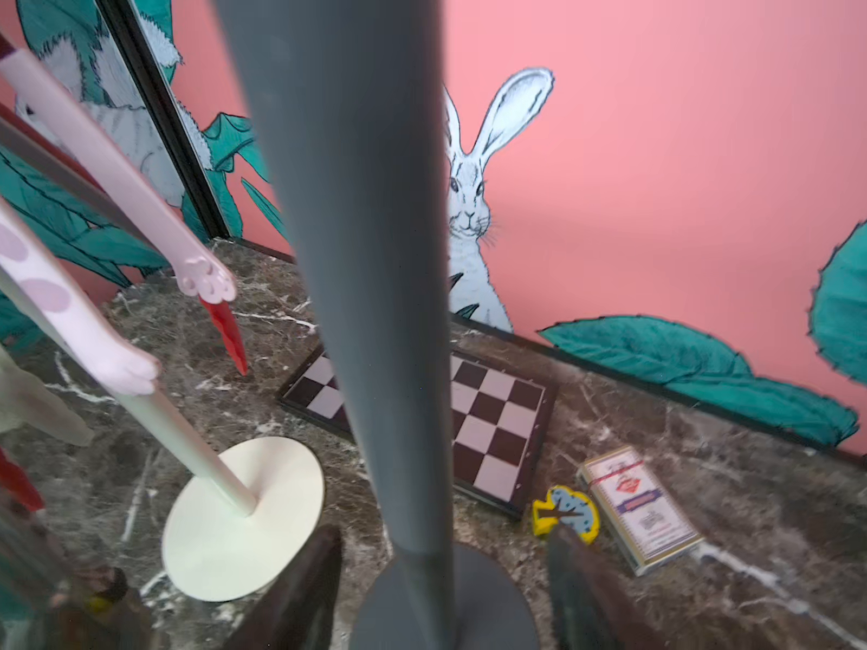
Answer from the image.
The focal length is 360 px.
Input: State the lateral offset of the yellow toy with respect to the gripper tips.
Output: 113 mm right
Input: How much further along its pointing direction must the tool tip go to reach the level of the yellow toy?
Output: Roughly 163 mm
